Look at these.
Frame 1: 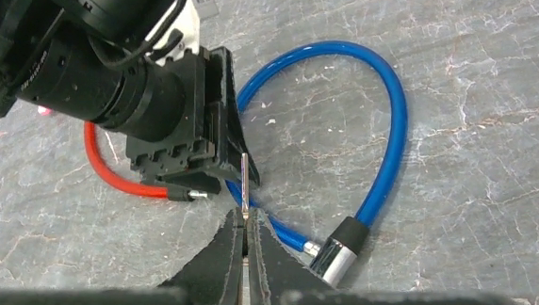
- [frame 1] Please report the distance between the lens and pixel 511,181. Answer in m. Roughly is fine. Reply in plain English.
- Pixel 511,181 sits 0.28 m from the camera.
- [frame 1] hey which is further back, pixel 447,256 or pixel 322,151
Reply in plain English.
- In terms of distance to the camera, between pixel 447,256 and pixel 322,151 the larger belongs to pixel 322,151.
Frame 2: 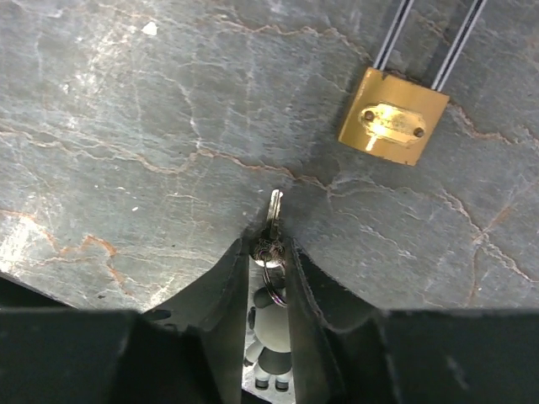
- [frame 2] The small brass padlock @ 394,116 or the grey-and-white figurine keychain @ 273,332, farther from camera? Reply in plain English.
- When the small brass padlock @ 394,116 and the grey-and-white figurine keychain @ 273,332 are compared by camera distance, the farther is the grey-and-white figurine keychain.
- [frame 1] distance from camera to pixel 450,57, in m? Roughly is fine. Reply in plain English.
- Pixel 450,57 sits 0.35 m from the camera.
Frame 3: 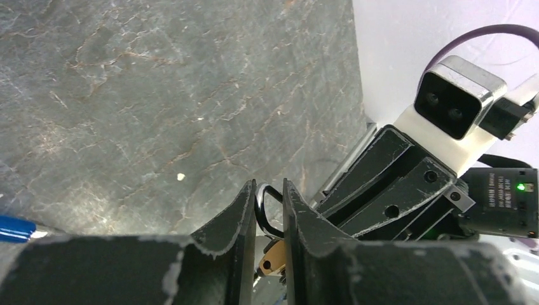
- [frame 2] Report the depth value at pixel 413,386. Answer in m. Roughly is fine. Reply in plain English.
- The estimated depth of pixel 413,386 from the camera is 0.03 m.
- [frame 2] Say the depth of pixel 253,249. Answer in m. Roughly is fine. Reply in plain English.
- Seen from the camera, pixel 253,249 lies at a depth of 0.15 m.
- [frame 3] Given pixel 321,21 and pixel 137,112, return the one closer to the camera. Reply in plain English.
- Comparing pixel 321,21 with pixel 137,112, the nearer to the camera is pixel 137,112.
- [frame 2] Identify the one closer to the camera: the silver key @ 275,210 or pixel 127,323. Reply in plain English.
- Of the silver key @ 275,210 and pixel 127,323, the lower depth value goes to pixel 127,323.
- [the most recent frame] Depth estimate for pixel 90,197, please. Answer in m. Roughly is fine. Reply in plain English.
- Seen from the camera, pixel 90,197 lies at a depth of 0.18 m.
